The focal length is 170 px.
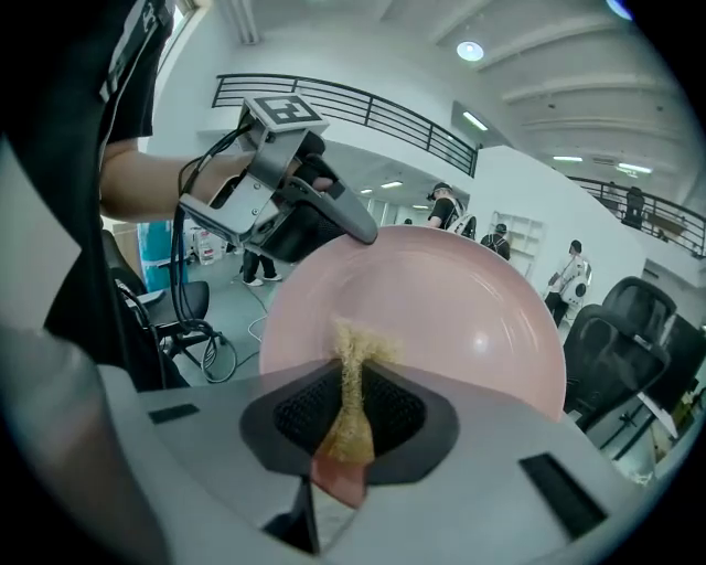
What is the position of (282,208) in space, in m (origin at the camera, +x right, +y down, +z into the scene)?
(-0.070, -0.070, 0.153)

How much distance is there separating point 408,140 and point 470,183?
6.352ft

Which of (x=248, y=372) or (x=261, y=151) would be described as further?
(x=248, y=372)

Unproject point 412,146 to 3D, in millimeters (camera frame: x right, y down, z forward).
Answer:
(1222, -2710, 2787)

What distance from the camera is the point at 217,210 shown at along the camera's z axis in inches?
4.00

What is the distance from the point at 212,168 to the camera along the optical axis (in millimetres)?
99

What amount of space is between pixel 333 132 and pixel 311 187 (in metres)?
3.443

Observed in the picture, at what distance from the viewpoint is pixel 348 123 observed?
7.871 ft

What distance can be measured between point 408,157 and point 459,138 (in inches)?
72.70

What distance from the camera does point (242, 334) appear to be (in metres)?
1.197

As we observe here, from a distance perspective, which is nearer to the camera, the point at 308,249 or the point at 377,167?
the point at 308,249

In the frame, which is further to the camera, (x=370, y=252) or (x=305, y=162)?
(x=370, y=252)

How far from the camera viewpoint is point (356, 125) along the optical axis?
8.023 feet

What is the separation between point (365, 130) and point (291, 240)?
361.5cm

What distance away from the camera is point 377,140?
264.2 centimetres

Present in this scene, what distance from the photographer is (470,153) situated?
3.208 m

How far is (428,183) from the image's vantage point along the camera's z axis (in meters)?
3.805

